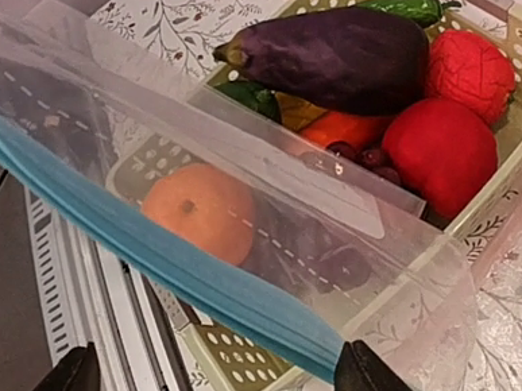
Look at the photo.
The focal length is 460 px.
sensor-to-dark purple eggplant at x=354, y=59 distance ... 0.27 metres
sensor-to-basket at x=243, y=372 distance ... 0.24 metres
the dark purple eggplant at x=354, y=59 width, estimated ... 0.06 metres
